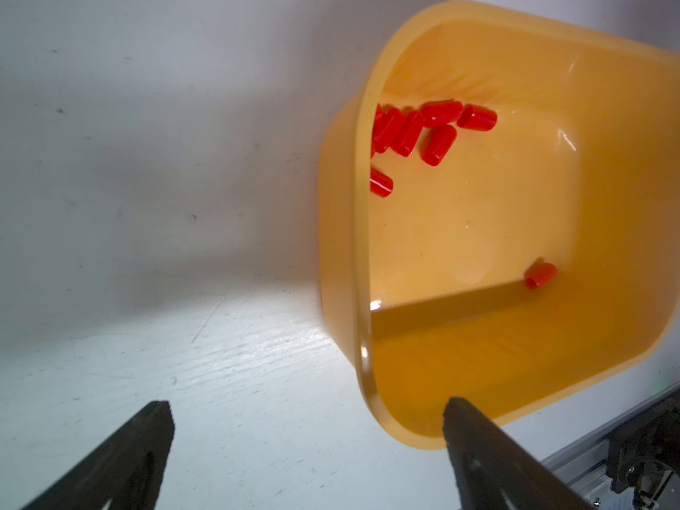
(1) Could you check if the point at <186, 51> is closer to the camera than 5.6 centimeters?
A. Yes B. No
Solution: B.
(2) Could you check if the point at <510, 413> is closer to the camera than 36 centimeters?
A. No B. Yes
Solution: B.
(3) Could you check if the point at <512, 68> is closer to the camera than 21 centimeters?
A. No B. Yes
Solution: B.
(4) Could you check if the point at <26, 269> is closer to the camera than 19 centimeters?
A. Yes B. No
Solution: A.
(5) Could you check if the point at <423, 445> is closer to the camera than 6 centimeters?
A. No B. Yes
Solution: A.
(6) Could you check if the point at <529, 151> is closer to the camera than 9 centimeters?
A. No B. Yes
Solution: A.
